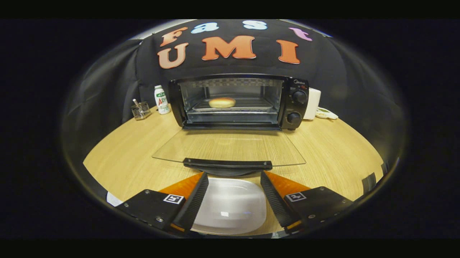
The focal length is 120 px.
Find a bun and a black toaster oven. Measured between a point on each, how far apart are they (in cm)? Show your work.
Bun: at (221, 102), depth ≈ 32.2 cm
Black toaster oven: at (268, 97), depth ≈ 37.4 cm
Difference in the image plane ≈ 16.3 cm
Depth difference = 37.4 − 32.2 = 5.2 cm
Straight-line distance = √(difference in the image plane² + depth difference²) = √(16.3² + 5.2²) = 17.1 cm
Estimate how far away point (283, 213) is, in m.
0.062
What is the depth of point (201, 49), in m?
0.572
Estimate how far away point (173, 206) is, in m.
0.060
